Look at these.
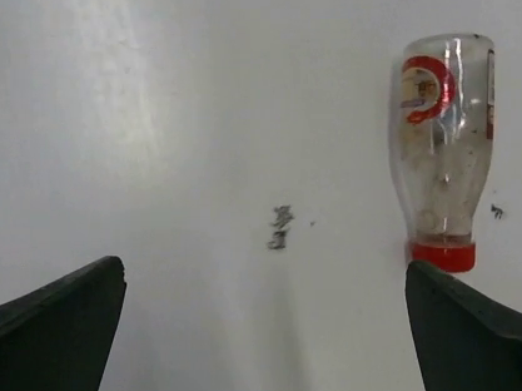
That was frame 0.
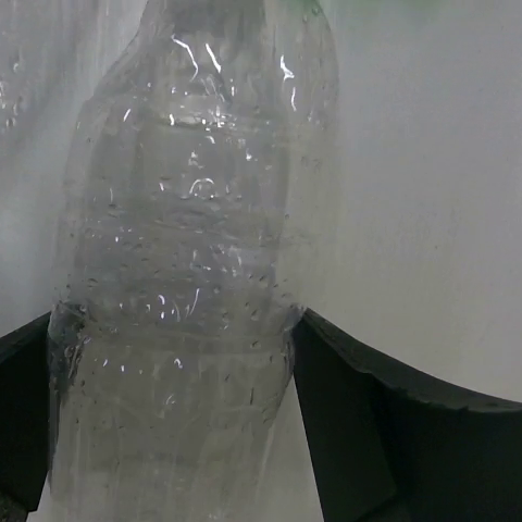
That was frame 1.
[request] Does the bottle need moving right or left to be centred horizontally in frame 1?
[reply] right
